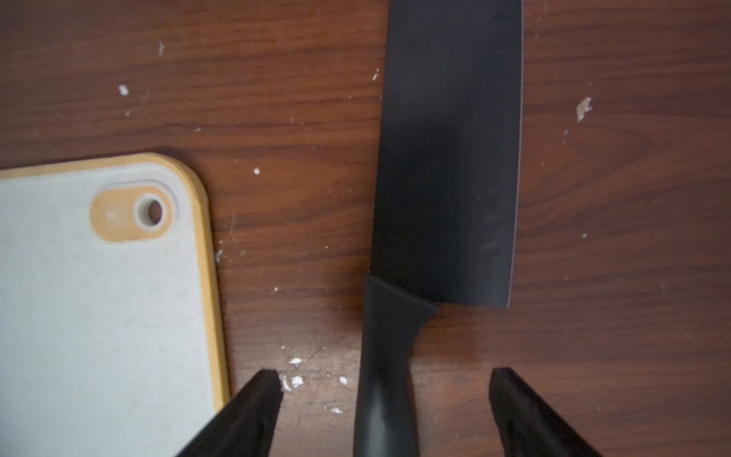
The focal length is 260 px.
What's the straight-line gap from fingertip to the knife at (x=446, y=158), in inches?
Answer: 3.7 inches
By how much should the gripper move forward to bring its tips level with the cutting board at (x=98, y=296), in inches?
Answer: 1.6 inches
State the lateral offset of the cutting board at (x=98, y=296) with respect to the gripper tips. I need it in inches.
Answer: 5.6 inches to the left
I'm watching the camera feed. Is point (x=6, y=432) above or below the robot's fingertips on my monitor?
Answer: below
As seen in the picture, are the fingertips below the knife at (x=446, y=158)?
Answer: yes
